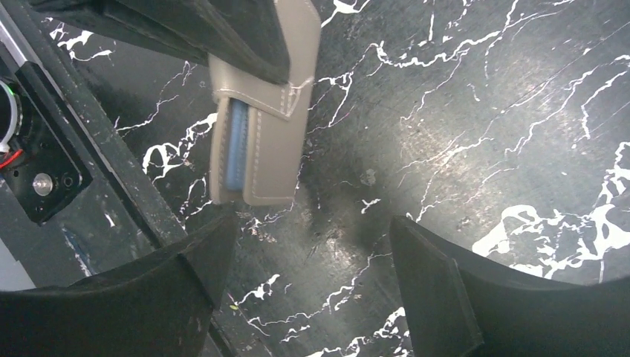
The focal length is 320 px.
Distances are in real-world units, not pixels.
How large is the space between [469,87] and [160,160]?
0.782 ft

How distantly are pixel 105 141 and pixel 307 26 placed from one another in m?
0.215

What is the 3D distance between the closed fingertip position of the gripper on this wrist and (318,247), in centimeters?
9.3

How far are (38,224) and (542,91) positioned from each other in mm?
417

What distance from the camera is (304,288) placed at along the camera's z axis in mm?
241

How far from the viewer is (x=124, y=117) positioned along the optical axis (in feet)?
0.879

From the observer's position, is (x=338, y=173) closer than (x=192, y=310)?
No

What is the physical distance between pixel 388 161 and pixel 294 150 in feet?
0.282

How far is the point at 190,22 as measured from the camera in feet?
0.300

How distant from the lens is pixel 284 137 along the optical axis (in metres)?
0.158

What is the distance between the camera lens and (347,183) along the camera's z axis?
232mm

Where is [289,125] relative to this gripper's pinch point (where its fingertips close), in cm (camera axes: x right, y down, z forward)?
(-1.1, -4.7, 0.8)

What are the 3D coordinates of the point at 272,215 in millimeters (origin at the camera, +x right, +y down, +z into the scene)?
(-33, 25, 244)

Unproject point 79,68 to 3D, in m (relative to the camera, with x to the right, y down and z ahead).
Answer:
(-0.205, -0.098, 0.275)

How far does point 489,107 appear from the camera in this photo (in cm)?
21.1

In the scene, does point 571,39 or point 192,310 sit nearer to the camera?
point 192,310

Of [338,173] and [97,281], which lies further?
[338,173]

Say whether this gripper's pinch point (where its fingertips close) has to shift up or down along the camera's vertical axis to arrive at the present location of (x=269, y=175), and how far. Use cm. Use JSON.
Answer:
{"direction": "up", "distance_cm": 2.2}

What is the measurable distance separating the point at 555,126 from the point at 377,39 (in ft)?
0.423

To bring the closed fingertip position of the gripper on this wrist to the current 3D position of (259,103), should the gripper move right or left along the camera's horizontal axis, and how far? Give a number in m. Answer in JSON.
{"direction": "left", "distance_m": 0.023}

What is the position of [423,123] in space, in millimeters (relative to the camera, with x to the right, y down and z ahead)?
(73, -40, 219)

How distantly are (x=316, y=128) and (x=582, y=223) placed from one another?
184 millimetres

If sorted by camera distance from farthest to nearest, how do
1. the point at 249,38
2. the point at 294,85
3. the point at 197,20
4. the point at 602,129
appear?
the point at 602,129 > the point at 294,85 > the point at 249,38 > the point at 197,20

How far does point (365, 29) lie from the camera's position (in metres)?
0.225

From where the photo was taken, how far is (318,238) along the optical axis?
0.237 metres

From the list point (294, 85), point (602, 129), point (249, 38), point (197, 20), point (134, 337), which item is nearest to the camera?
point (134, 337)

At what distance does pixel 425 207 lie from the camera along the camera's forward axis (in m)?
0.221
